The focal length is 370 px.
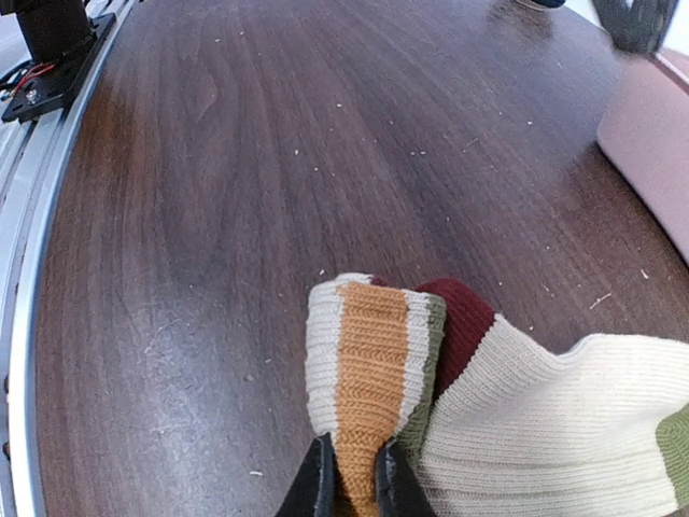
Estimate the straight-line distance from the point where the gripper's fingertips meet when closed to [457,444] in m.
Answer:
0.033

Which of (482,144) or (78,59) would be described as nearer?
(482,144)

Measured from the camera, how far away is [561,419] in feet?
0.338

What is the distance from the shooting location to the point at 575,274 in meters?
0.145

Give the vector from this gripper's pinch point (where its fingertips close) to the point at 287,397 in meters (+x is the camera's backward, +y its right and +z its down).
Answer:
(-0.019, -0.022, -0.009)

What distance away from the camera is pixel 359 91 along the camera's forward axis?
0.683ft

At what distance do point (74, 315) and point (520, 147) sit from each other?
0.241 metres

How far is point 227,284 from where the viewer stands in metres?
0.132

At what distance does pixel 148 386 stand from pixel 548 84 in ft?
1.074

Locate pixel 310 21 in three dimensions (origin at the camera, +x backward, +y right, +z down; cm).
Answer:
(-27.2, -3.4, -20.5)

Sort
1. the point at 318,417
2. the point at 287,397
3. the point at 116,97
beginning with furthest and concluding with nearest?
the point at 116,97, the point at 287,397, the point at 318,417

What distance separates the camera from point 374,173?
0.552 feet

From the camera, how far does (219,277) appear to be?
0.438 feet

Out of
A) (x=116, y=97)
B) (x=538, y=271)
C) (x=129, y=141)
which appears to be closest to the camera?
(x=538, y=271)

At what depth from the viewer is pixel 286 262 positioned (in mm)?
139

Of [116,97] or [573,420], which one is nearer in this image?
[573,420]

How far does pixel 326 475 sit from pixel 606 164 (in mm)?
241

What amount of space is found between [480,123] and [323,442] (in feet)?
0.632

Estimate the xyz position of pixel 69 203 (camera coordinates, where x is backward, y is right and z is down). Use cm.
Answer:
(-14.9, -14.5, -2.8)

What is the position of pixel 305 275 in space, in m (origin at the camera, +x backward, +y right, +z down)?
(-0.137, -0.017, 0.007)

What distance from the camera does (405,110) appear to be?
0.656 feet

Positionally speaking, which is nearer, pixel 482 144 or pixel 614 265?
pixel 614 265

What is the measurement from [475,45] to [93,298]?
12.86 inches

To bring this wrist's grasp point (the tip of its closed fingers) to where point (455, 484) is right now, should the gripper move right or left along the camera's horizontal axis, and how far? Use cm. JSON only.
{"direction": "right", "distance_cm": 3.1}

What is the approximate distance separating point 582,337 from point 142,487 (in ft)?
0.568

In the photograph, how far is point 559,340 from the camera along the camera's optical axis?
0.127 m

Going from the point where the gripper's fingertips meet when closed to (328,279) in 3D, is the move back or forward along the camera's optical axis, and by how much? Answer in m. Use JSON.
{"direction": "forward", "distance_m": 0.044}
